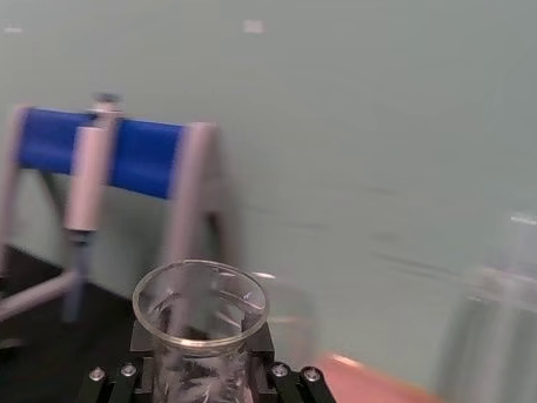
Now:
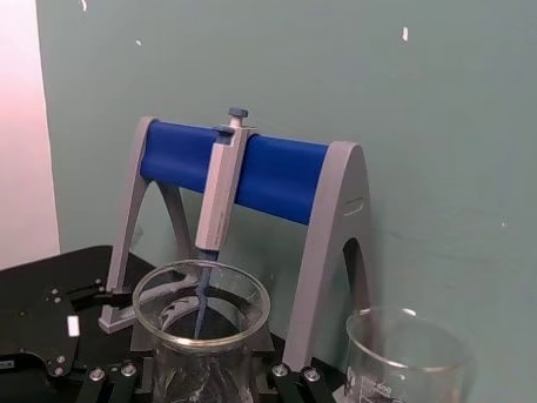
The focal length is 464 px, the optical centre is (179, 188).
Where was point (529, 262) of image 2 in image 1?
[355, 223]
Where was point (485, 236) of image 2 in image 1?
[323, 204]
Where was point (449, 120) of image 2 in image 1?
[291, 103]
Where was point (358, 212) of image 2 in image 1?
[220, 187]
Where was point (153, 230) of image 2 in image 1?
[37, 221]
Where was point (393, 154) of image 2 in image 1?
[249, 135]
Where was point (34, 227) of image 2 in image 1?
out of view
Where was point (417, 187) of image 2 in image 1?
[269, 164]
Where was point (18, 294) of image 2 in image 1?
out of view
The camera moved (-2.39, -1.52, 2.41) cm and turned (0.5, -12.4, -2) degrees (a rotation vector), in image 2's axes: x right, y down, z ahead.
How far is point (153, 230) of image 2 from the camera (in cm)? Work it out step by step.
Same point in image 1: (37, 221)
Lens distortion: small
Without the rotation = (37, 221) rotated by (-0.5, 12.4, 2) degrees = (140, 221)
Shift in x = 140 - 153 = -13 px
Pixels from centre = 140 - 179 = -39 px
Depth = (focal length * move right - pixels from centre * move ahead) / shift = (464 * (-2.39) - (-39) * 2.41) / (-13) = (-1108.96 - (-93.99)) / (-13) = -1014.97 / (-13) = 78.1 cm
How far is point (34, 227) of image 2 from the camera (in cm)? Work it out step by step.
Same point in image 1: out of view, so can't triangulate
Estimated depth ~ 106.4 cm
